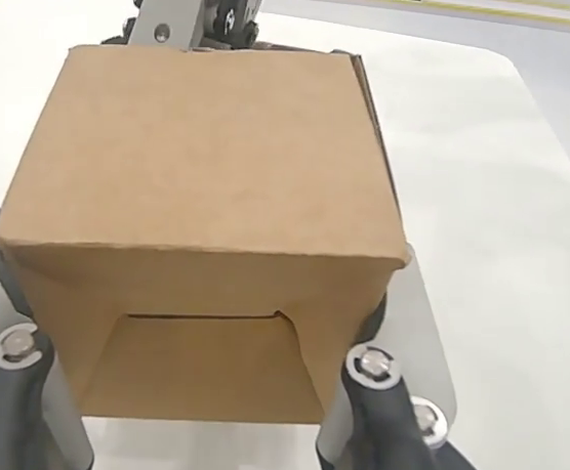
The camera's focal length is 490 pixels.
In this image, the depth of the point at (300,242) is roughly 4 inches.
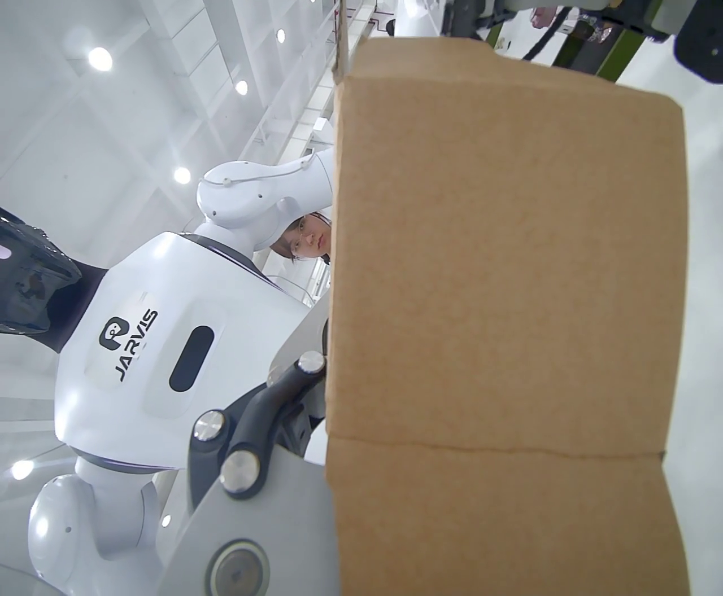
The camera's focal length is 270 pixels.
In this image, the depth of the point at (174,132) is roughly 150 inches.
